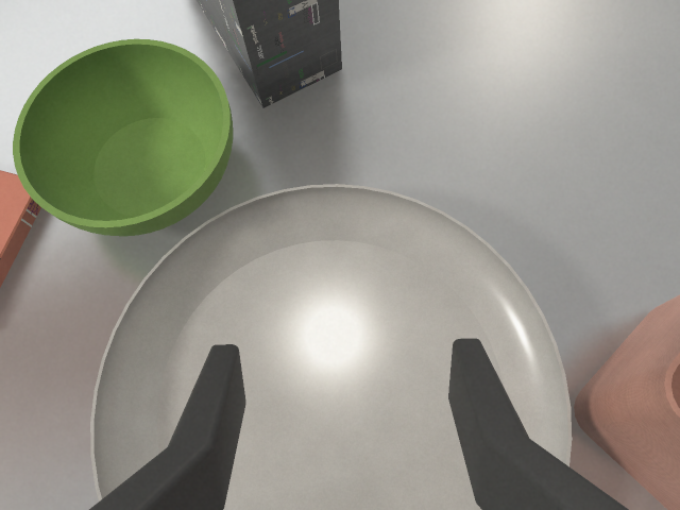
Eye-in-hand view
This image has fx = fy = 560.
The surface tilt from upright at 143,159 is 90°.
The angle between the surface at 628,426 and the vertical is 0°.
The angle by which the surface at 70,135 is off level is 56°.
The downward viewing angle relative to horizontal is 70°.
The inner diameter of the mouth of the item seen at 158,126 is 9.3 cm.
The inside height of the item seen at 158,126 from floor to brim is 3.6 cm.
